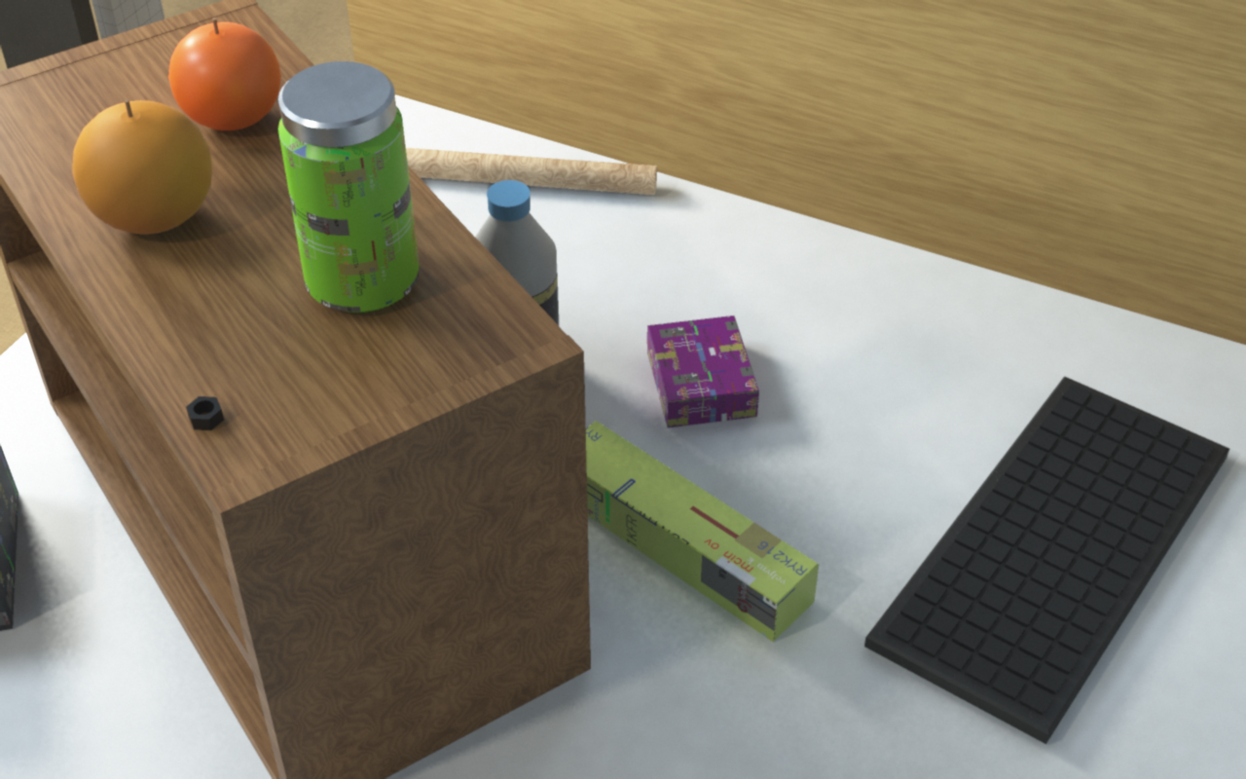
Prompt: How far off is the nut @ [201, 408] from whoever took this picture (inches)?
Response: ~34.2 inches

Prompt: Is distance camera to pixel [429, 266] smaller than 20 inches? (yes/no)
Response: no

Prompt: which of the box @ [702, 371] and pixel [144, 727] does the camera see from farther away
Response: the box @ [702, 371]

